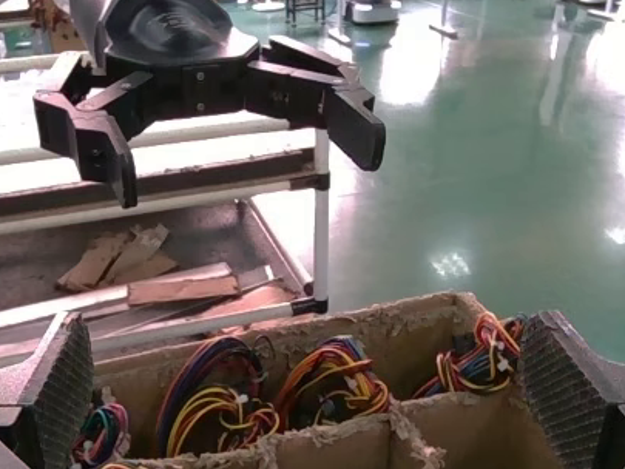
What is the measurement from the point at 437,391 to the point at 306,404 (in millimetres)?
93

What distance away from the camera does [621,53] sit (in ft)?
17.160

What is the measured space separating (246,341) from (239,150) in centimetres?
76.3

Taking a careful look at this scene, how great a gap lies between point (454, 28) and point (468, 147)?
2.687 m

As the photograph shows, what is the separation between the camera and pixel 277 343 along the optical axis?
0.489 metres

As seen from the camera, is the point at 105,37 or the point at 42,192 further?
the point at 42,192

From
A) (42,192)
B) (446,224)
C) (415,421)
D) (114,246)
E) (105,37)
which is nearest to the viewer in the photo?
(105,37)

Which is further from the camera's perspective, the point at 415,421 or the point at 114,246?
the point at 114,246

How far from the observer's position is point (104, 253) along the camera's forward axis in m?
1.685

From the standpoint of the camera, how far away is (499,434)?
0.470 m

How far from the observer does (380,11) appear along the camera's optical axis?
21.506ft

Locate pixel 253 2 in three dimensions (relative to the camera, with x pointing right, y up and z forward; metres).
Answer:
(-0.622, 2.364, 7.098)

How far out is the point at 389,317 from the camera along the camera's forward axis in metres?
0.517

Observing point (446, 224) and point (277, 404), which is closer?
point (277, 404)

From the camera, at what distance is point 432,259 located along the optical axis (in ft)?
8.783

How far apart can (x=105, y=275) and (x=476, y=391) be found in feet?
4.228

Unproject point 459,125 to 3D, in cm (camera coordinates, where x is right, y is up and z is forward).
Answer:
(82.2, 60.8, 397.3)

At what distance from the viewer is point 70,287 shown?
154.3cm

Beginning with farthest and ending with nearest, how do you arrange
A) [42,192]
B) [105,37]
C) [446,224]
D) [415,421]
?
[446,224], [42,192], [415,421], [105,37]

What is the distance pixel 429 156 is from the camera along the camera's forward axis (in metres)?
3.562

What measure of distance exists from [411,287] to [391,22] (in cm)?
440.6

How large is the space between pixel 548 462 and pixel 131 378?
28.6 cm

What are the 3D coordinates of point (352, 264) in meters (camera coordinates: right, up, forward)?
(0.150, -0.123, 2.648)
